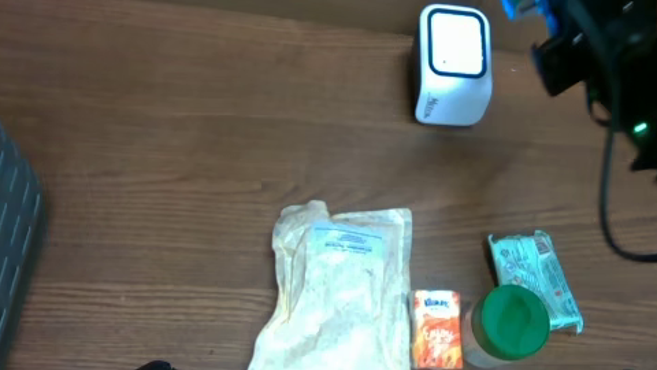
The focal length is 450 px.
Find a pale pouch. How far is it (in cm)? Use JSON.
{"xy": [330, 367], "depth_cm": 40.6}
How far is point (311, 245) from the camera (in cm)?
43.0
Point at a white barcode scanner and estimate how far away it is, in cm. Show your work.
Pixel: (452, 40)
Edges: (415, 65), (490, 65)
Span in the image = 490 - 415 = 75 px
Real span ≈ 9.2 cm
Distance from the camera = focal length * real span / span in the image = 450 * 9.2 / 75 = 55.2 cm
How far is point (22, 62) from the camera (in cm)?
49.4
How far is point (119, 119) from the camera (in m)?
0.489
